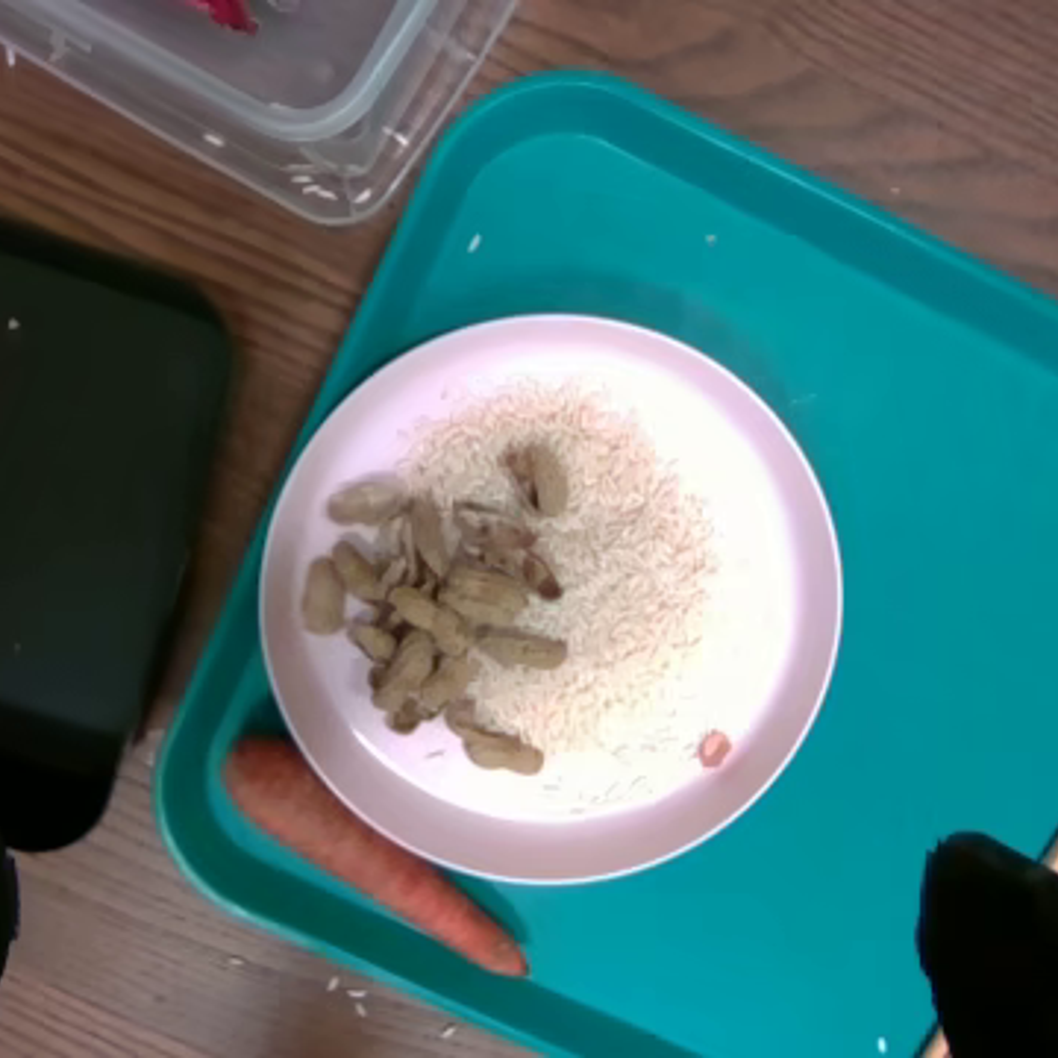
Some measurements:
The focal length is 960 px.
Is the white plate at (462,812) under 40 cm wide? yes
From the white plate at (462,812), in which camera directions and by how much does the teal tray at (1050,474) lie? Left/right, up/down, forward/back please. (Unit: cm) right by 19.7 / up by 11.6 / back by 1.3
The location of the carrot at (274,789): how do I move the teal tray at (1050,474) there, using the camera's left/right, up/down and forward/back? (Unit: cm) left by 25.9 / down by 10.3 / back by 0.7
